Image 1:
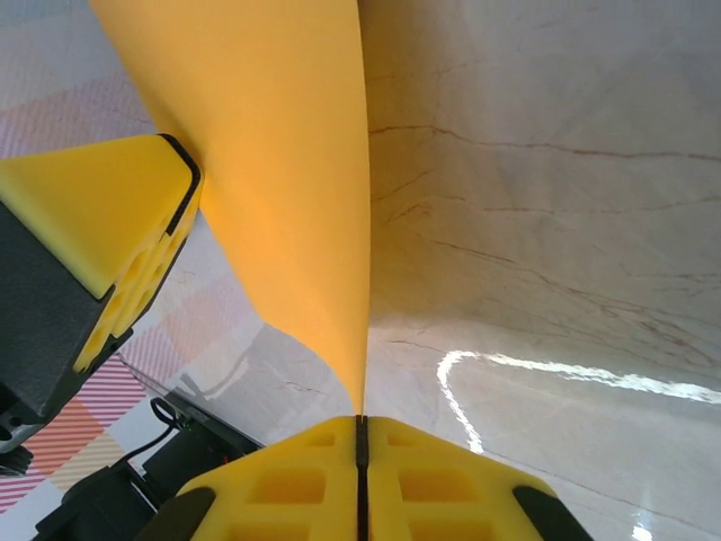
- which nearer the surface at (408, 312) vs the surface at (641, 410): the surface at (641, 410)
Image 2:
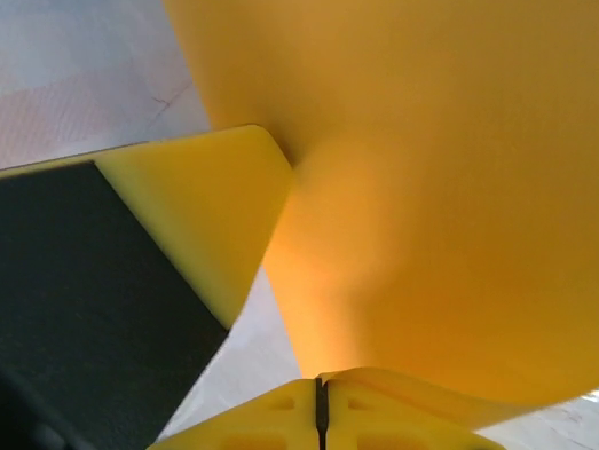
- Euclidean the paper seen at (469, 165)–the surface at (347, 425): 47 mm
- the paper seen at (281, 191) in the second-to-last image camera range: 107 mm
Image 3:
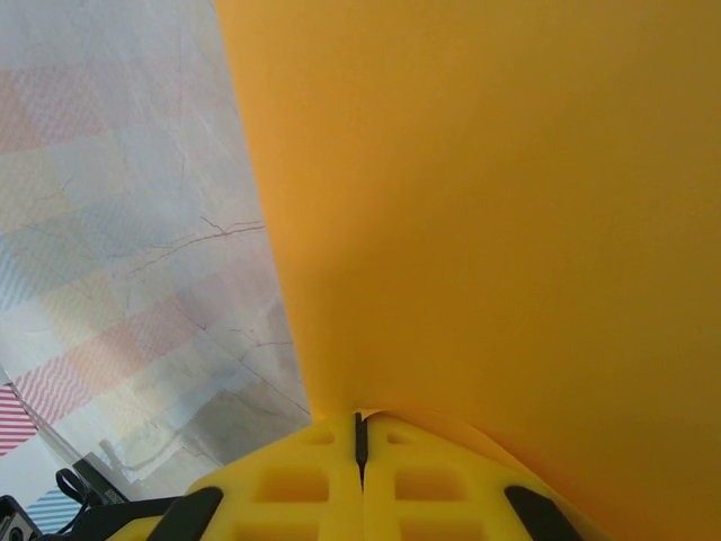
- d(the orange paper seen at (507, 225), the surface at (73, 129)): 120 mm
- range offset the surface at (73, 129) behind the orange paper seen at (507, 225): 64 mm
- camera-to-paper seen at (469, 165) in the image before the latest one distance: 75 mm
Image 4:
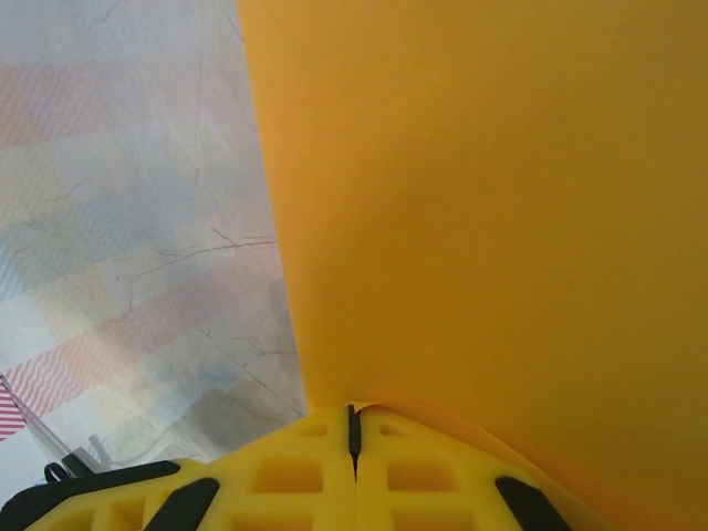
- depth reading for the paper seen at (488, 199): 56 mm
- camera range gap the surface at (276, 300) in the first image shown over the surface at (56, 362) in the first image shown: 48 mm
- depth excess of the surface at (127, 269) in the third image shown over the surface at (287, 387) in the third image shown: 30 mm
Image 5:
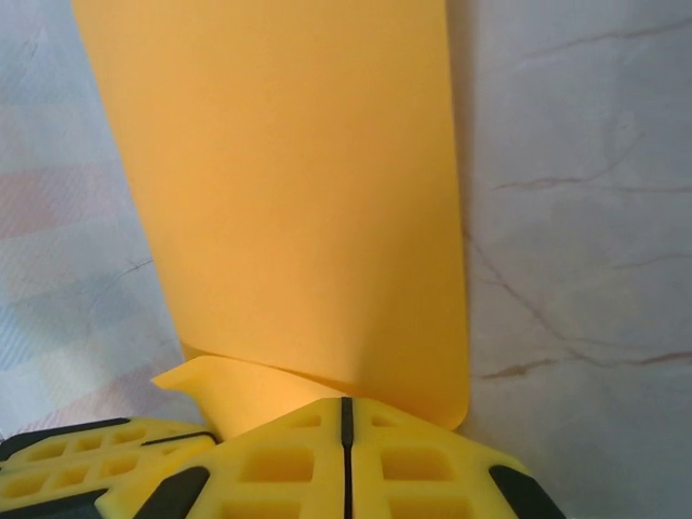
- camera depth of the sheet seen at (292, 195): 86 mm
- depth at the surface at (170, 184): 110 mm
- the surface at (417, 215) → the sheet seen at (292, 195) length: 28 mm
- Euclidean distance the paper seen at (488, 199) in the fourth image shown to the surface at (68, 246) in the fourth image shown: 169 mm
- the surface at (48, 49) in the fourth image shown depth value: 111 mm
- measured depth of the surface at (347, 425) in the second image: 69 mm
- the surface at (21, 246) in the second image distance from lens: 64 mm
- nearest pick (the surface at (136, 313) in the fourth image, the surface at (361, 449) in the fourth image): the surface at (361, 449) in the fourth image
